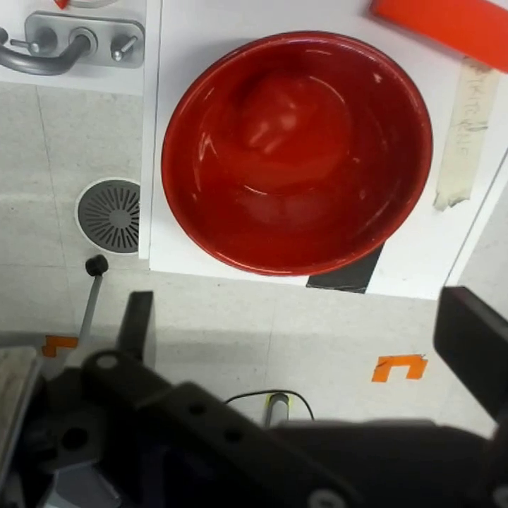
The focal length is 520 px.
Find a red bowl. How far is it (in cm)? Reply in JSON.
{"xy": [298, 150], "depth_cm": 33.6}
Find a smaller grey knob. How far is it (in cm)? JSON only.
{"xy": [122, 44], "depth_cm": 67.1}
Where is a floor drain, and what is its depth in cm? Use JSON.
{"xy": [106, 214], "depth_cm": 139.5}
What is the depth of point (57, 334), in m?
1.68
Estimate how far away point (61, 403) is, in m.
0.11
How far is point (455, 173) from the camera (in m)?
0.37
